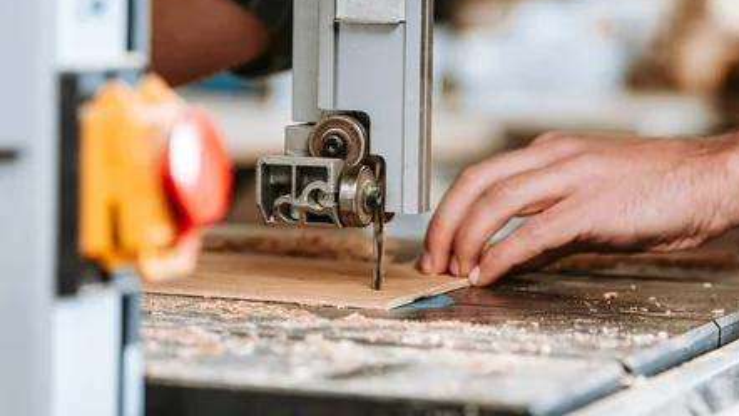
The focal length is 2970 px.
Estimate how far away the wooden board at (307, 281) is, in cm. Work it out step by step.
Edges: (191, 272), (465, 287)
Real span: about 13.0 cm
Apparent span = sqrt((465 - 191)^2 + (287 - 272)^2) = 274 px
Distance from the camera = focal length * real span / apparent span = 2970 * 13.0 / 274 = 140.9 cm
